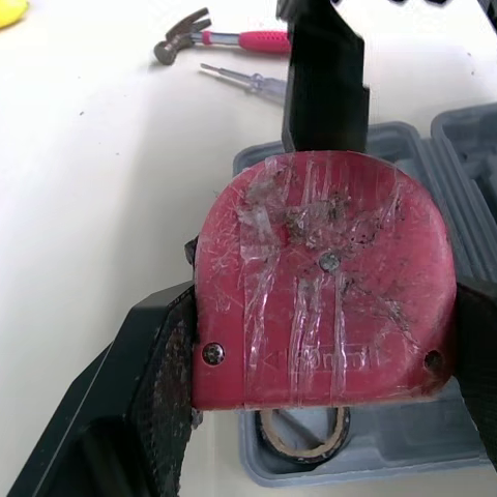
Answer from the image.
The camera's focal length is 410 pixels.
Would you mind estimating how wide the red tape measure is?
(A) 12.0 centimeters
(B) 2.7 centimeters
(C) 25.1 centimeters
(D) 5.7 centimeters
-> D
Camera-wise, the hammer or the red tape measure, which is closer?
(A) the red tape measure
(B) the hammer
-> A
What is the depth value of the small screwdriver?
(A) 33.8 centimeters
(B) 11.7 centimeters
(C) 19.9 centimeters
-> A
